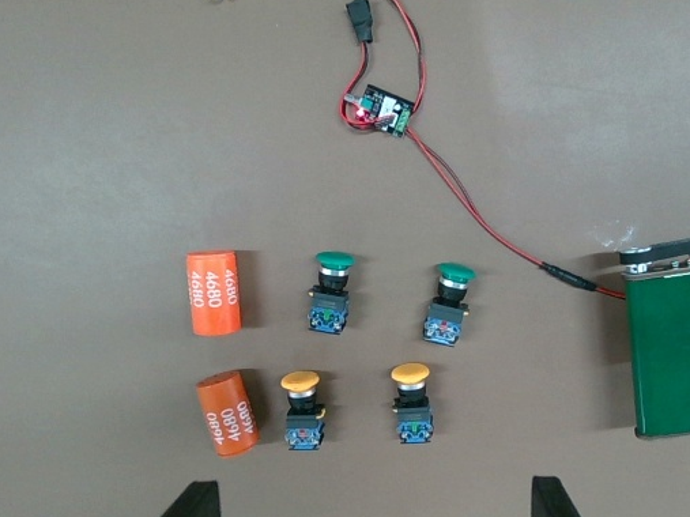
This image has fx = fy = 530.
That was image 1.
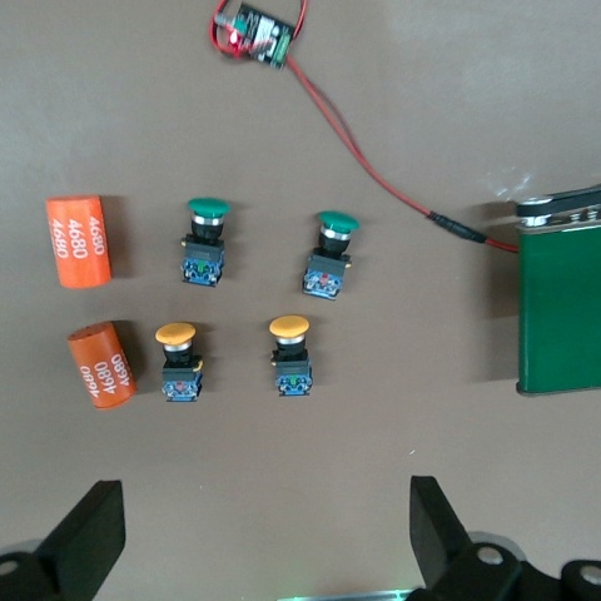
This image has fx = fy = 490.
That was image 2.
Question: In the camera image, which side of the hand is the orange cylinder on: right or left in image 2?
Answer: left

